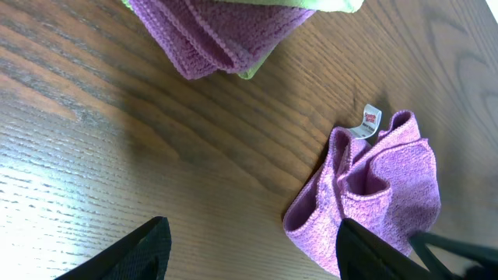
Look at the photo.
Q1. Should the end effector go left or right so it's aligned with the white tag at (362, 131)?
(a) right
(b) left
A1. a

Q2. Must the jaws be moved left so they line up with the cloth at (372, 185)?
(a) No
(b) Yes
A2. a

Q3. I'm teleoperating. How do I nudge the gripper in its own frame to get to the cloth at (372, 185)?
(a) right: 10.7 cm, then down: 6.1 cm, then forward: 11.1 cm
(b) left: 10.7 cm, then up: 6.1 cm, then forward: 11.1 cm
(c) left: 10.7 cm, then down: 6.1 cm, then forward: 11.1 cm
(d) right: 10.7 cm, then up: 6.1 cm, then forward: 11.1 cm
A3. a

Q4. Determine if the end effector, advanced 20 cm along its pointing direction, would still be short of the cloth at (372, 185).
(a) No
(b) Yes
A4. a

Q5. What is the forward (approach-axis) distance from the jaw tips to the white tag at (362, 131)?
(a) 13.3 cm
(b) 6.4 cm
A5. a

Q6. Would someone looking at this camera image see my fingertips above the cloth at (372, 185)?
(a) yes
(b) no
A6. b

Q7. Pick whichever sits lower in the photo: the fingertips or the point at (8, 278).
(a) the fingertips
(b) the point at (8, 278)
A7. b

